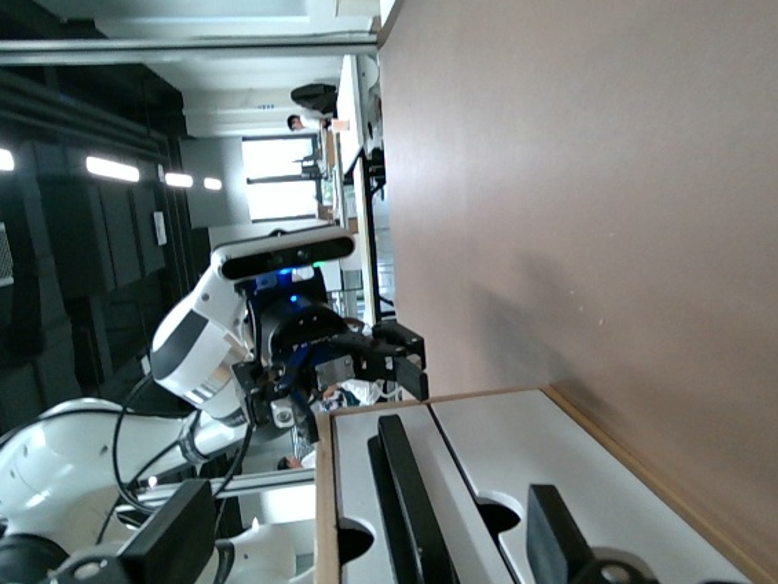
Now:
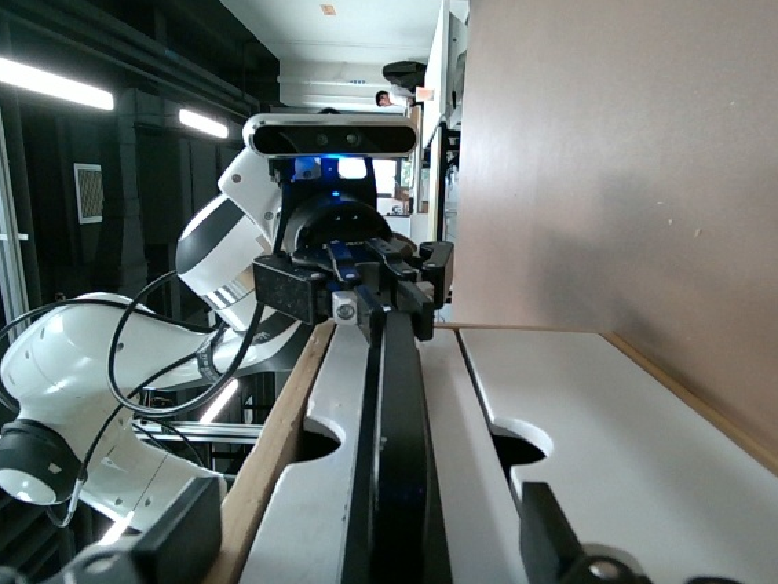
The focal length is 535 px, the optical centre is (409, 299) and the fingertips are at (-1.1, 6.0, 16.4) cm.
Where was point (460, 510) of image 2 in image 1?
[470, 578]
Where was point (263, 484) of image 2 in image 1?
[335, 583]
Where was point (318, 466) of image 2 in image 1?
[365, 560]
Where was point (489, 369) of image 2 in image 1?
[463, 441]
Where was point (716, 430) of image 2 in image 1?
[631, 474]
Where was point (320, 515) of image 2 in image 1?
out of view
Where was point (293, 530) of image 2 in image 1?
out of view
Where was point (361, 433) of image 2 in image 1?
[385, 524]
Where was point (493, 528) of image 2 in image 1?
out of view
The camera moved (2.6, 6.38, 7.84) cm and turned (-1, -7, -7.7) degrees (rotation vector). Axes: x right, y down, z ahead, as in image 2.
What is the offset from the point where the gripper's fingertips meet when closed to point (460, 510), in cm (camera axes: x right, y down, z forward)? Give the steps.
In image 1: (470, 578)
Lens distortion: small
Corrected for the turn = (470, 578) rotated by (1, 7, 7.7) degrees = (498, 581)
Parallax in y = 581 - 510 = 71 px
Pixels from centre = 581 - 299 = 282 px
Depth = (focal length * move down - pixels from centre * move ahead) / parallax = (535 * 6.38 - 282 * 7.84) / 71 = (3413.3 - 2210.88) / 71 = 1202.42 / 71 = 16.9 cm
Right of the camera = (x - centre x) * depth / focal length = (460 - 409) * 16.9 / 535 = 1.6 cm
Down from the camera = (y - centre y) * depth / focal length = (510 - 299) * 16.9 / 535 = 6.7 cm
Offset = (right, down, depth) - fingertips = (1.6, 6.7, 16.9) - (-1.1, 6.0, 16.4) = (2.7, 0.7, 0.5) cm
Would closing now pinch that exact spot? maybe
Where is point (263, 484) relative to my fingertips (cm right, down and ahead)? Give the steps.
In image 1: (335, 583)
Lens distortion: small
Corrected for the turn = (335, 583) rotated by (1, 7, 7.7) degrees = (365, 560)
Parallax in x = 365 - 263 = 102 px
Pixels from centre = 365 - 409 = -44 px
Depth = (focal length * move right - pixels from centre * move ahead) / parallax = (535 * 2.6 - (-44) * 7.84) / 102 = (1391 - (-344.96)) / 102 = 1735.96 / 102 = 17.0 cm
Right of the camera = (x - centre x) * depth / focal length = (263 - 409) * 17.0 / 535 = -4.6 cm
Down from the camera = (y - centre y) * depth / focal length = (484 - 299) * 17.0 / 535 = 5.9 cm
Offset = (right, down, depth) - fingertips = (-4.6, 5.9, 17.0) - (-1.1, 6.0, 16.4) = (-3.5, -0.1, 0.6) cm
Would closing now pinch that exact spot? maybe
